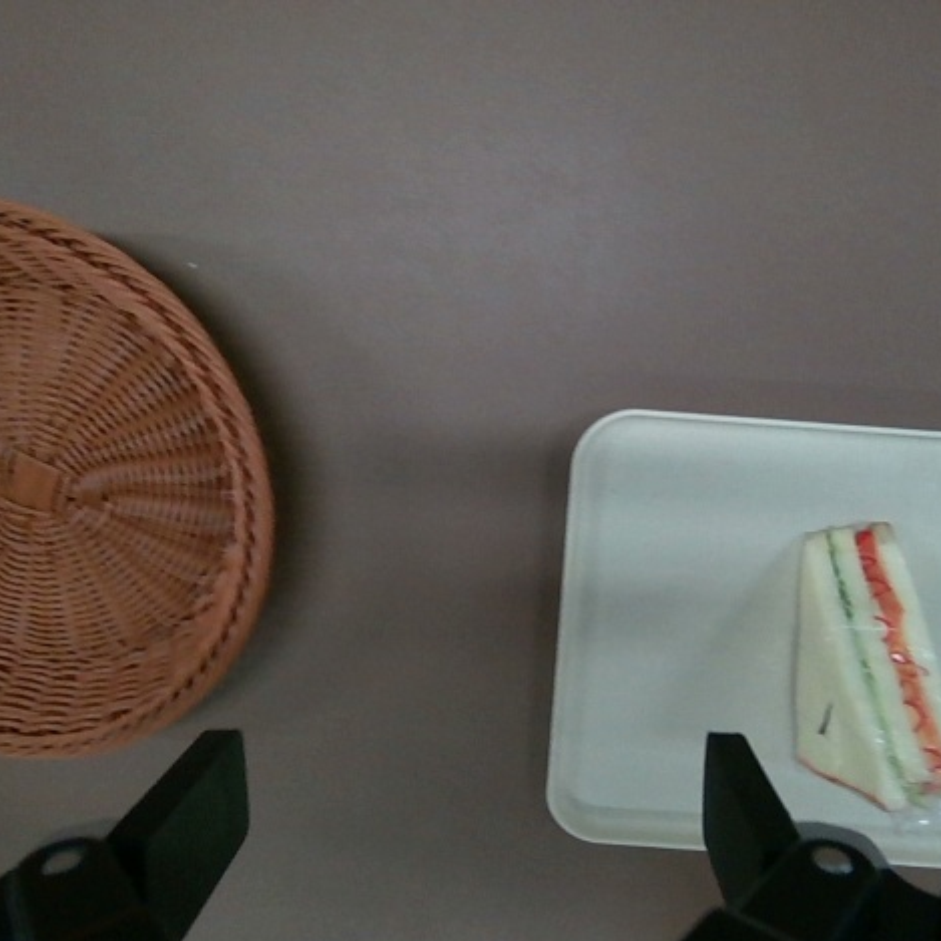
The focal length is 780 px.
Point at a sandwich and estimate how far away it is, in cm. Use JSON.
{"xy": [875, 667], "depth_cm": 38.8}
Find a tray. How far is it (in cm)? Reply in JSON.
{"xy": [695, 600], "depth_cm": 44.9}
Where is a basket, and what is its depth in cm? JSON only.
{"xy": [61, 472], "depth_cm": 42.9}
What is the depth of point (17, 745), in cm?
42.4
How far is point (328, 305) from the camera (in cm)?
42.1
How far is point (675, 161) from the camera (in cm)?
40.0
